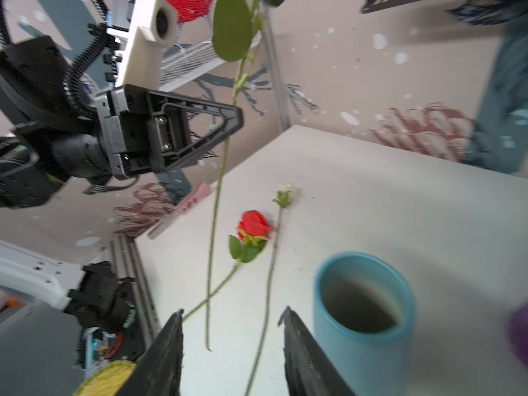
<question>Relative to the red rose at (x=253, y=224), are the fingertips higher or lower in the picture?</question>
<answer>Lower.</answer>
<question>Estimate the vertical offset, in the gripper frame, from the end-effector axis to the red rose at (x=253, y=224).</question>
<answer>Down by 7.9 in.</answer>
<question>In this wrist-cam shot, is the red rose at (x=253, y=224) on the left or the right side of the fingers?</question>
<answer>right</answer>
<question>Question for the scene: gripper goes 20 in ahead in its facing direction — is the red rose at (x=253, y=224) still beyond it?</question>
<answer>No.</answer>
